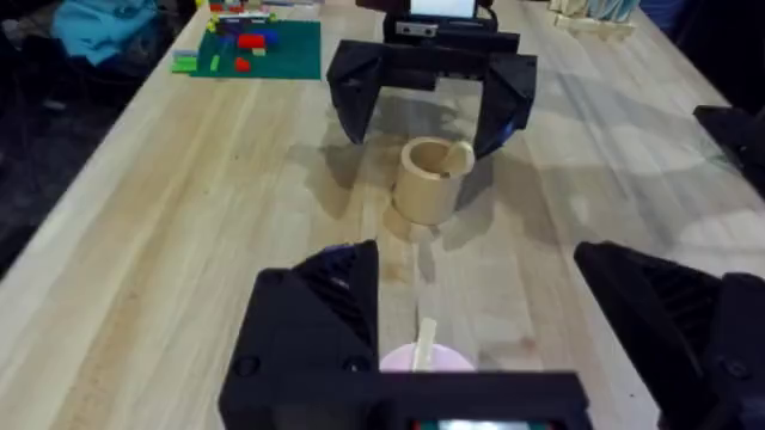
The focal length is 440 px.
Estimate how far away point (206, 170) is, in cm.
42.7
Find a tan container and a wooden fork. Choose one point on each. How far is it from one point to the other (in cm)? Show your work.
Tan container: at (432, 185), depth ~ 36.7 cm
Wooden fork: at (423, 342), depth ~ 31.0 cm
Offset in the image plane ~ 11.7 cm
Depth offset = 36.7 - 31.0 = 5.7 cm
Distance = sqrt(offset in the image plane**2 + depth offset**2) = sqrt(11.7**2 + 5.7**2) = 13.0 cm
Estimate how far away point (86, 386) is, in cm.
28.2
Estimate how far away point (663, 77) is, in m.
0.637
